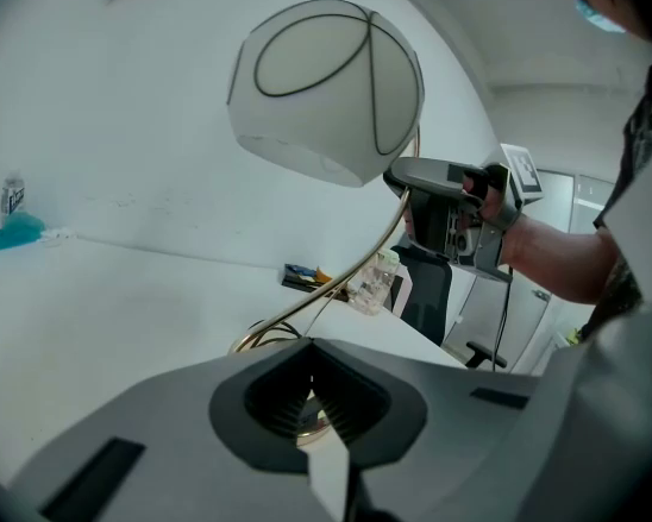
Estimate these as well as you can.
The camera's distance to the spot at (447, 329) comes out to 79 inches.
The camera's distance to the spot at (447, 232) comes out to 8 inches.
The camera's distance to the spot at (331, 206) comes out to 25 inches.
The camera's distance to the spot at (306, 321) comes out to 15 inches.
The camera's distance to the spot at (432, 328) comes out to 35 inches.
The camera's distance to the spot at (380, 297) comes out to 19 inches.
